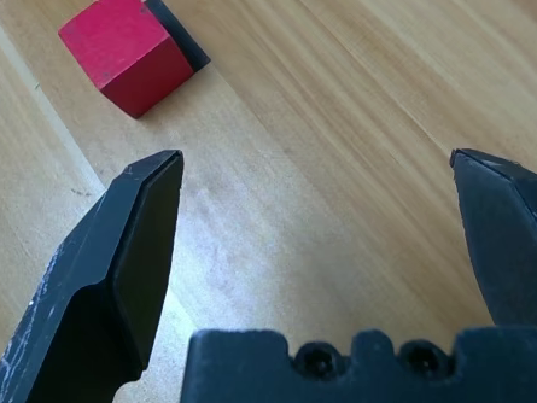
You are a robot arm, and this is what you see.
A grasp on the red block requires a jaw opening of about 5.4 cm.
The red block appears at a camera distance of 21.0 cm.
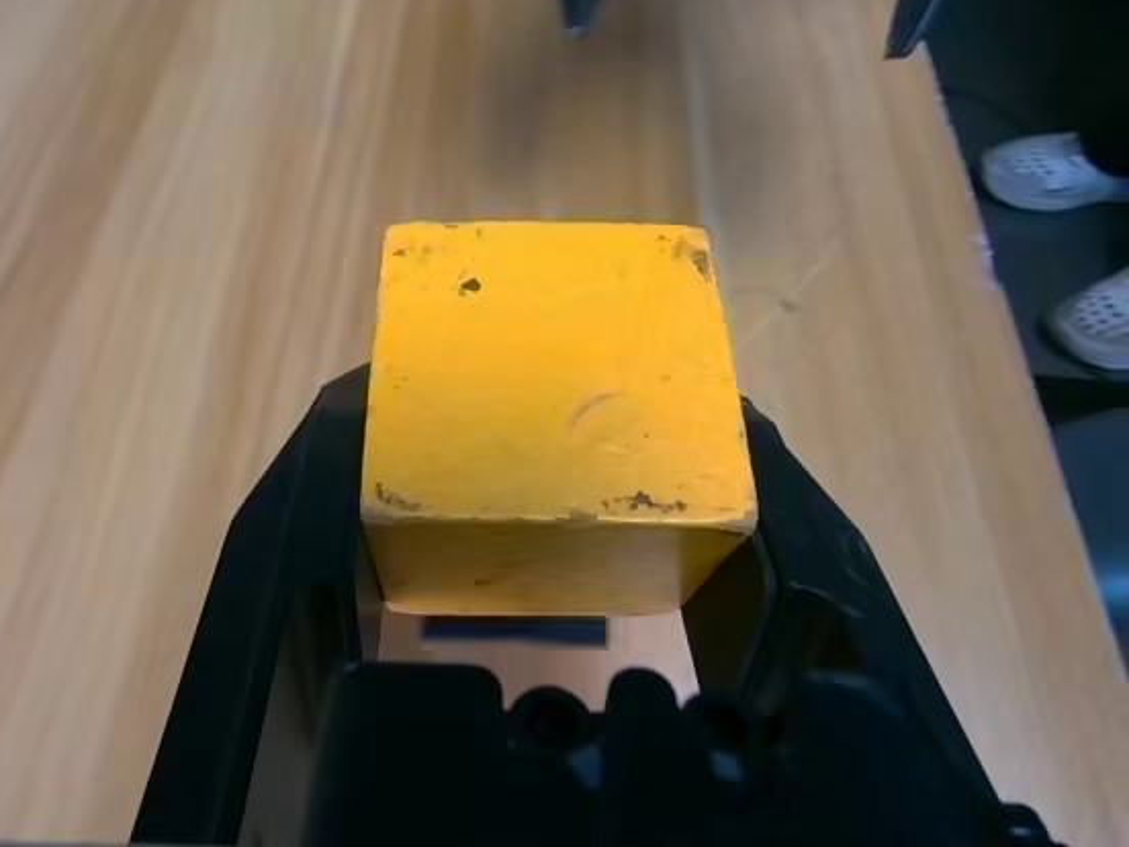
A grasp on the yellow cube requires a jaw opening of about 4.1 cm.
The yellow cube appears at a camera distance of 8.8 cm.
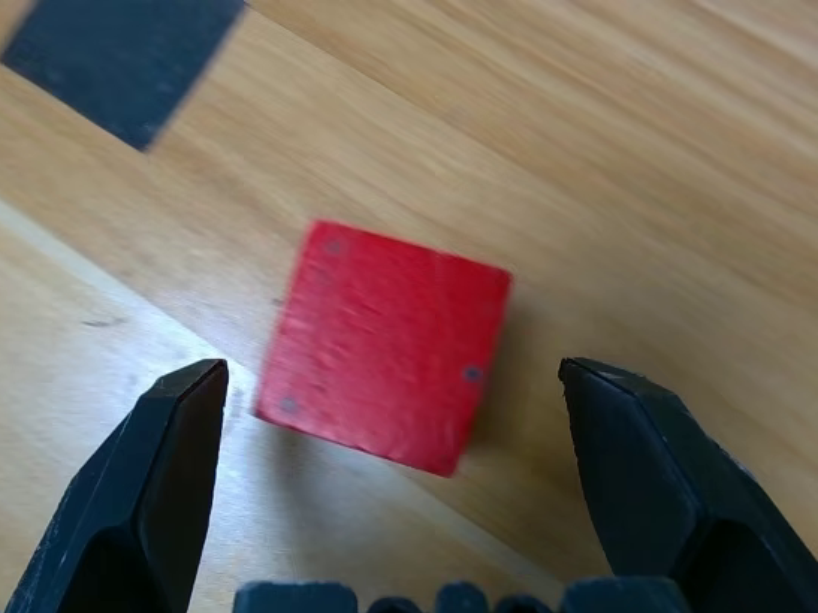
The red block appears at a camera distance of 10.9 cm.
